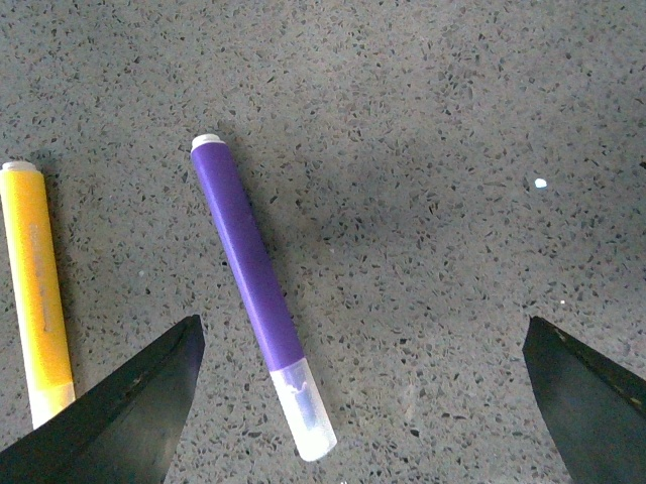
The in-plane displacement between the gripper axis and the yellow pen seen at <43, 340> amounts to 12.1 cm to the left and 4.3 cm down.
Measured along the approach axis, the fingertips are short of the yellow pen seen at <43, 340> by 4.4 cm.
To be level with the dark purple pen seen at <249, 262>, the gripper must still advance 5.3 cm.
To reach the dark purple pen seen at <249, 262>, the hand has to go left.
